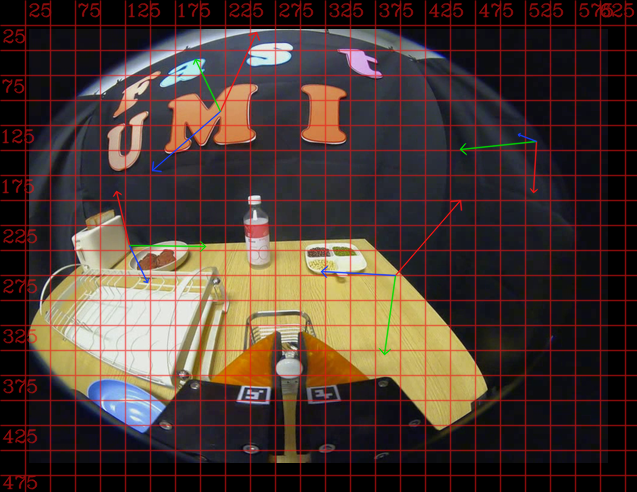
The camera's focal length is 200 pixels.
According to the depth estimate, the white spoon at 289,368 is 0.08 metres from the camera.
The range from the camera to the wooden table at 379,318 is 0.33 metres.
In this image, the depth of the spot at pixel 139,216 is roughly 0.57 metres.
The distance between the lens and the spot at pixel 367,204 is 0.68 metres.
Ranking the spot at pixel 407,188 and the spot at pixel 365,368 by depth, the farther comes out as the spot at pixel 407,188.
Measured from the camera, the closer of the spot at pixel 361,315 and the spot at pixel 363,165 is the spot at pixel 361,315.
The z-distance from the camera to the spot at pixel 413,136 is 0.55 metres.
